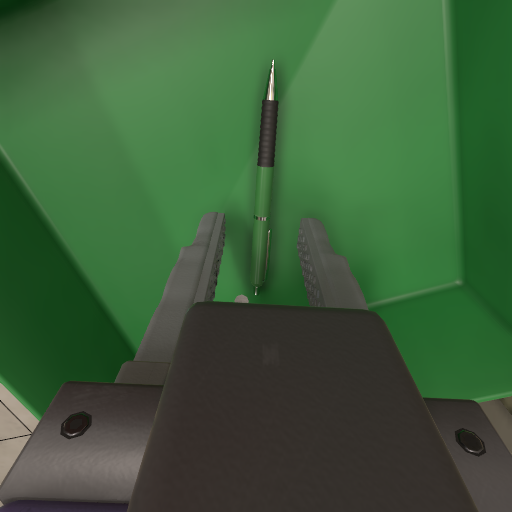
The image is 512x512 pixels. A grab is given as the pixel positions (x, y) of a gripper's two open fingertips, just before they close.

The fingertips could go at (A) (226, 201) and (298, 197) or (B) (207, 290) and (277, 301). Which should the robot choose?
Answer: A

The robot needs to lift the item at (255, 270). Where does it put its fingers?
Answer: [[236, 194], [289, 196]]

